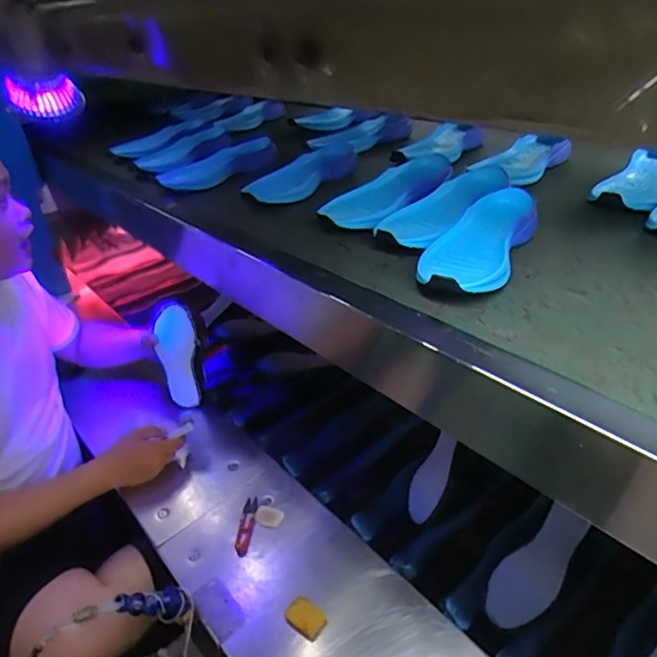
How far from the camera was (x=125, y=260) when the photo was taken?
2.011 metres

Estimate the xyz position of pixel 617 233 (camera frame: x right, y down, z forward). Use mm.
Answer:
(375, -123, 672)

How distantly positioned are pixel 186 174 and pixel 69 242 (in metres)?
1.014

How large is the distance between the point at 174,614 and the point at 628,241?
0.770m

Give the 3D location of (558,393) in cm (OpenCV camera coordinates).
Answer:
(18.1, 5.1, 40.9)

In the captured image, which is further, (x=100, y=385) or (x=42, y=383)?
(x=100, y=385)

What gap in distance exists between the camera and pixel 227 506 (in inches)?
34.78

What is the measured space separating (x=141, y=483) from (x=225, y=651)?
352 millimetres

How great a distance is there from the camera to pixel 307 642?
68.6cm

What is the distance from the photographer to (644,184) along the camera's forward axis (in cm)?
75.3

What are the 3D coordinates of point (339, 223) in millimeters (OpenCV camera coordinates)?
(15, -143, 706)

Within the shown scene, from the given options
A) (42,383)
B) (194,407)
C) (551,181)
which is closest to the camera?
(551,181)

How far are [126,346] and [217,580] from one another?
54.6 cm

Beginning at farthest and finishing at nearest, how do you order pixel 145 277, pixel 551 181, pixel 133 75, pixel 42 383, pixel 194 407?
pixel 145 277 → pixel 194 407 → pixel 42 383 → pixel 551 181 → pixel 133 75

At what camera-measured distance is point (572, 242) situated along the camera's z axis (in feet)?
2.146

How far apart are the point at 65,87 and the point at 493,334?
615mm

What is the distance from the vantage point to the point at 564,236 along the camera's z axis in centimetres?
67.0

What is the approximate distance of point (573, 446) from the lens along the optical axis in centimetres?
84.2

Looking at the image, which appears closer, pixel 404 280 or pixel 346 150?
pixel 404 280

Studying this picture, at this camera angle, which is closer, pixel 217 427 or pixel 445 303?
pixel 445 303

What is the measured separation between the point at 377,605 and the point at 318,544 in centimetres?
13.3

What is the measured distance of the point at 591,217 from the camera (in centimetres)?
71.8

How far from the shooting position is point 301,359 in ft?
3.757
